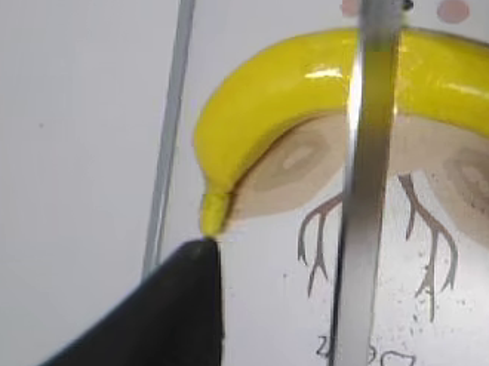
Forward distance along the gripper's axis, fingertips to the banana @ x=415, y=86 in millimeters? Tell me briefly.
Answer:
Roughly 156 millimeters ahead of the tips.
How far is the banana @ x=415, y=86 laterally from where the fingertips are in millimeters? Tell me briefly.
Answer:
About 23 millimeters to the right.
